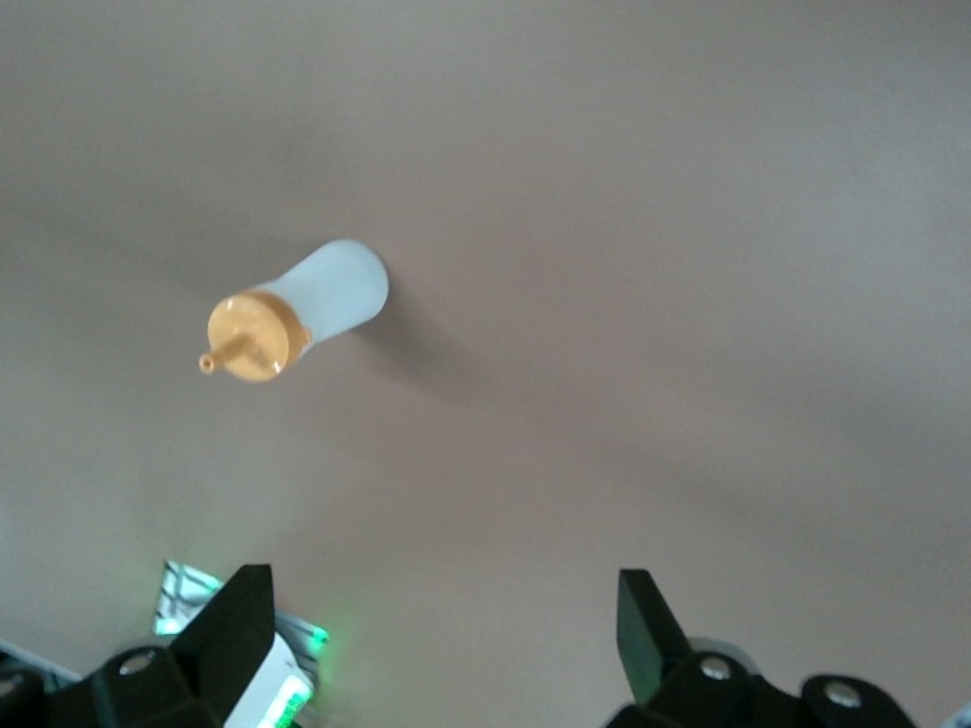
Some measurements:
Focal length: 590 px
Range to the bottle at (x=311, y=313), in cm? A rough figure will do.
About 38 cm from the camera.
How big is the sideways gap from the hand to the bottle at (x=311, y=313), and which way, in cm? A rough figure will do.
For the bottle at (x=311, y=313): 10 cm left.
Homework: in the wrist camera image, how far above or below the gripper axis is the bottle at (x=311, y=313), in cm? A rough figure will do.
I'd say 7 cm up.
